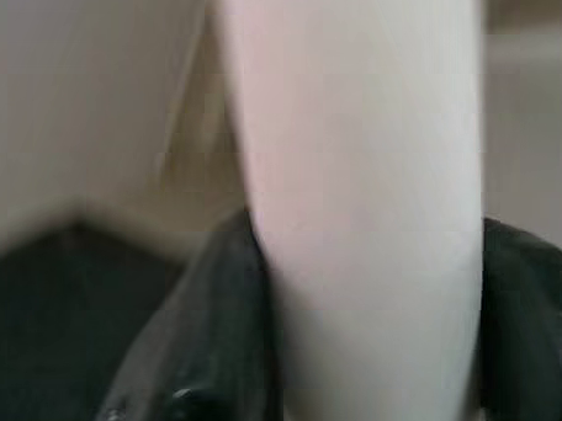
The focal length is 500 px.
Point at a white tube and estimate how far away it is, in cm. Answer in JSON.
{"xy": [351, 21], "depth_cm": 6.1}
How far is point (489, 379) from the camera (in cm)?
7.6
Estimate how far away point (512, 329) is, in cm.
6.8
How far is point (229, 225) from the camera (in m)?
0.083
